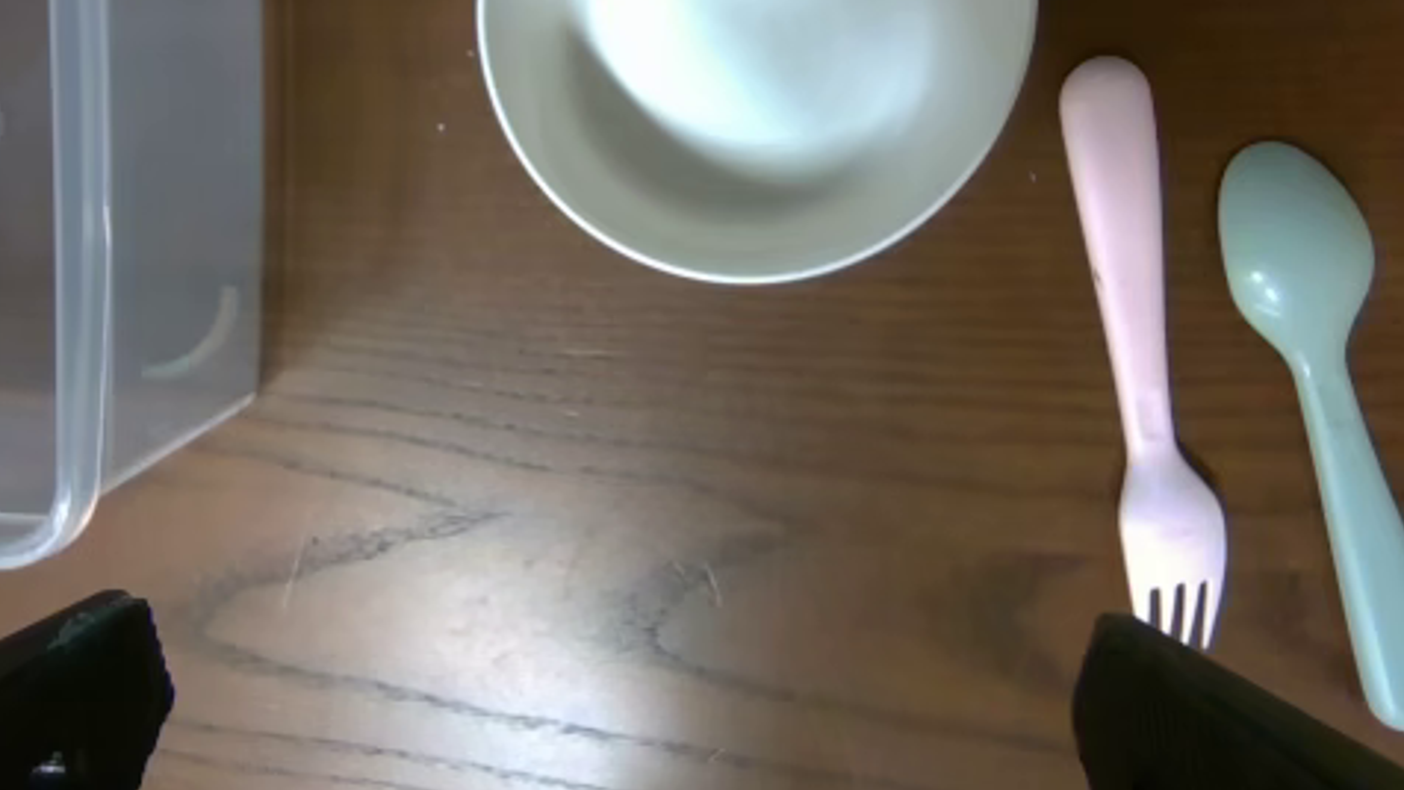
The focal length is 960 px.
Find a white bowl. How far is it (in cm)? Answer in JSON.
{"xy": [753, 1], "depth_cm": 24.7}
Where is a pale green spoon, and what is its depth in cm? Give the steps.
Position in the image: (1299, 243)
Edge pixels: (1275, 141), (1394, 725)
Size in pixels = √((1394 - 1275)² + (725 - 141)²) = 596 px
Actual size ≈ 15.5 cm
Depth = focal length · actual size / size in pixels = 960 · 15.5 / 596 = 25.0 cm
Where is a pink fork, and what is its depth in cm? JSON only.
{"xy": [1175, 555], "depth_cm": 25.0}
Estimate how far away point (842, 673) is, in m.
0.270
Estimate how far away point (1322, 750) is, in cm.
6.6
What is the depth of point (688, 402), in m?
0.265
